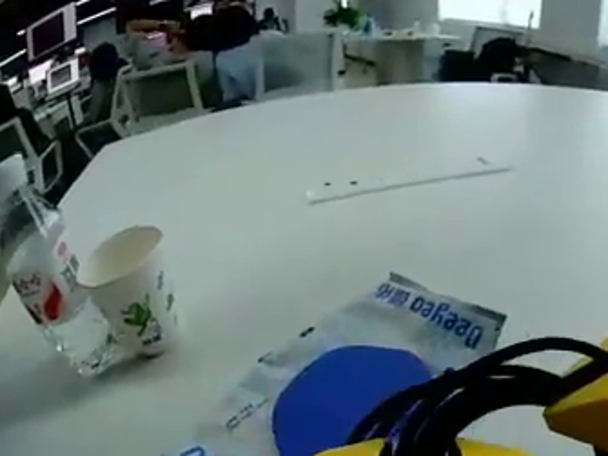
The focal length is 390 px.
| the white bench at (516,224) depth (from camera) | 36 centimeters |
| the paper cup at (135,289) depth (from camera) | 25 centimeters |
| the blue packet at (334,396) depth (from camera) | 21 centimeters |
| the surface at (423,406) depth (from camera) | 12 centimeters |
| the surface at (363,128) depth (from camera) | 68 centimeters |
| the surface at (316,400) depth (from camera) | 21 centimeters |
